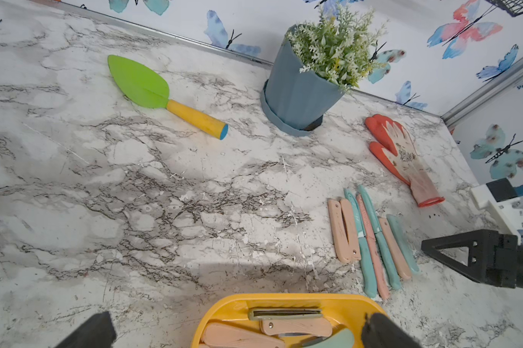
Operator: How far must I push the gripper forward so the fingertips line up with the shallow yellow-orange tub at (343, 308)?
Robot: 6.1 in
Operator: how far ahead of the gripper tips is the teal fruit knife at (394, 280) along its axis
Robot: 9.4 in
Operator: Relative to my gripper, is the teal fruit knife at (394, 280) on the left or the right?
Robot: Right
Operator: Would lining up on the shallow yellow-orange tub at (343, 308) mean heading right? (Y/N)
Robot: Y
